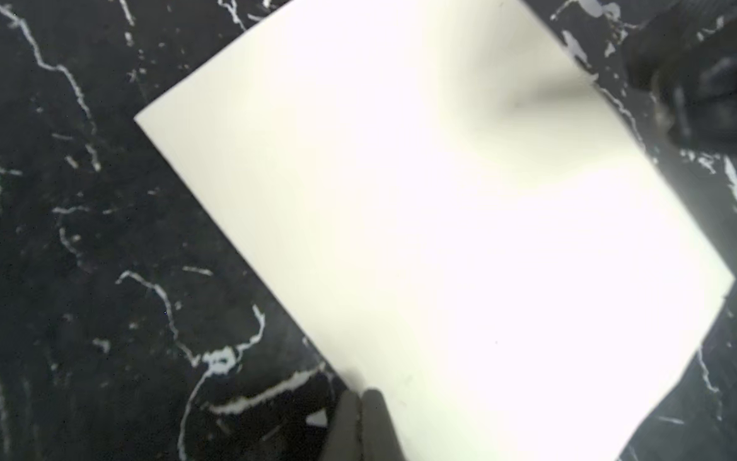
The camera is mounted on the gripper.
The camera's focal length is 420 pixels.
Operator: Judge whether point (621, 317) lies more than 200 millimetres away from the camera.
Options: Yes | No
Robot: No
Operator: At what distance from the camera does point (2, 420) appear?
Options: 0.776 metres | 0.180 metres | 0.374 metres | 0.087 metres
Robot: 0.087 metres
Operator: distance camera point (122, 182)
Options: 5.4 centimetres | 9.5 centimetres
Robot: 9.5 centimetres
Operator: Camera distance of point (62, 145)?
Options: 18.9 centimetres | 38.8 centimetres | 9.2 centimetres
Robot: 9.2 centimetres
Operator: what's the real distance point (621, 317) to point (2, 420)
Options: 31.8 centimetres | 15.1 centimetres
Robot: 15.1 centimetres
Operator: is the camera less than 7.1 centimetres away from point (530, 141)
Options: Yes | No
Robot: No
